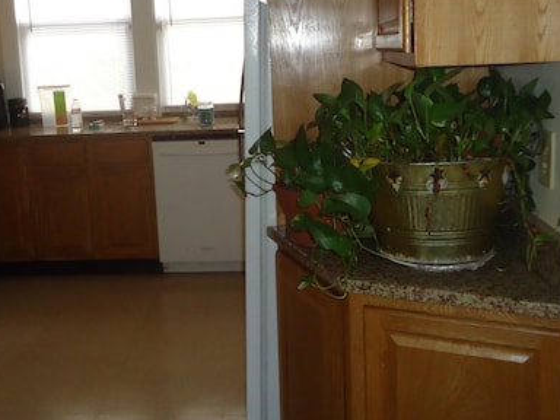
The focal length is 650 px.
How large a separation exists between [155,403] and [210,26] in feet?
8.46

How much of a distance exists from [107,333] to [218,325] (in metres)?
0.56

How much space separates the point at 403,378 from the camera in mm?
1450

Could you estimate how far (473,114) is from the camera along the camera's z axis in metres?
1.37

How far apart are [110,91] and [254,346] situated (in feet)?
9.47

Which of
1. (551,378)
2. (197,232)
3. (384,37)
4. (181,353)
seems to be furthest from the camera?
(197,232)

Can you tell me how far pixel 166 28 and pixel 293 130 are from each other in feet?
8.94

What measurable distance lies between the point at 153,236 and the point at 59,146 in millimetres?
798

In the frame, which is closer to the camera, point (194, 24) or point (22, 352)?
point (22, 352)

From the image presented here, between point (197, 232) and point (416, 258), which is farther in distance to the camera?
point (197, 232)

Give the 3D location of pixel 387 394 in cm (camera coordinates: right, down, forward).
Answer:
(23, 40, 148)

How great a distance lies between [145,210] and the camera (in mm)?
3996

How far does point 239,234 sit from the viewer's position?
4016mm

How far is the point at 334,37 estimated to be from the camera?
5.96ft

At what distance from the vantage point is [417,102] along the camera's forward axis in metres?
1.37

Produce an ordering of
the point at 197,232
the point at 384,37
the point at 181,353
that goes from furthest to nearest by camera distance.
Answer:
the point at 197,232 > the point at 181,353 > the point at 384,37

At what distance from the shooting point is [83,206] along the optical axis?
13.1ft

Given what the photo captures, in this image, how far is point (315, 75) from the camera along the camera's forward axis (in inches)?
72.8

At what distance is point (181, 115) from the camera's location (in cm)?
439

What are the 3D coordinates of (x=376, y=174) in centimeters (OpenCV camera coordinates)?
(21, -8, 141)

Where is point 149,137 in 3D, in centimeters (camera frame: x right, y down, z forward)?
(-79, -43, 388)

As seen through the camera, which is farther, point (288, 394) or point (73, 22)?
point (73, 22)

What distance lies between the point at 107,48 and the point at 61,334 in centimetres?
200
